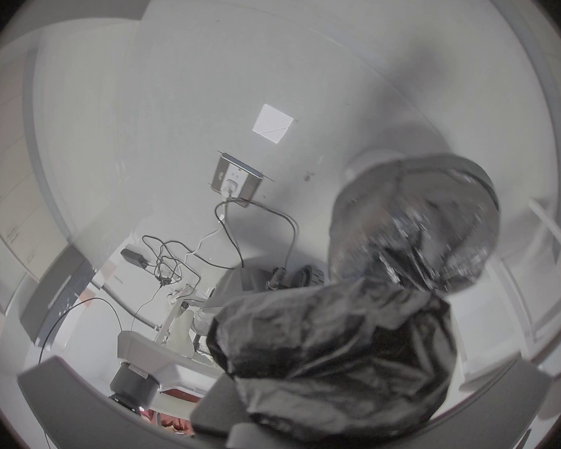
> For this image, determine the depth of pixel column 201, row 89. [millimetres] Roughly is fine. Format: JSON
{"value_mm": 287}
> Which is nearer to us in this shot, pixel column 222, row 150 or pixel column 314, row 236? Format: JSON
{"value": "pixel column 222, row 150"}
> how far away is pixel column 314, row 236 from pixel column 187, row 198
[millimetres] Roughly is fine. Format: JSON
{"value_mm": 420}
